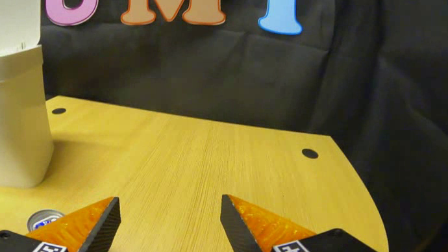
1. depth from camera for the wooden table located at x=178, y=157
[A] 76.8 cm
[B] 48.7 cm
B
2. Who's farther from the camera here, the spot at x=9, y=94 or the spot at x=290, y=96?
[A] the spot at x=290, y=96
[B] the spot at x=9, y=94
A
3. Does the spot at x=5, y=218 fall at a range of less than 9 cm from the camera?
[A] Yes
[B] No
B
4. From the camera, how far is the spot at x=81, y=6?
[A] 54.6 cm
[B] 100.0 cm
A
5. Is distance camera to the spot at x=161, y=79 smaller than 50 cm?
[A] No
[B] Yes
A
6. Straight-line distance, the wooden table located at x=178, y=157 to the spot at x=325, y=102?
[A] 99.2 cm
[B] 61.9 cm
B
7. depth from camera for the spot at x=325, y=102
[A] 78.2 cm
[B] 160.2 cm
A
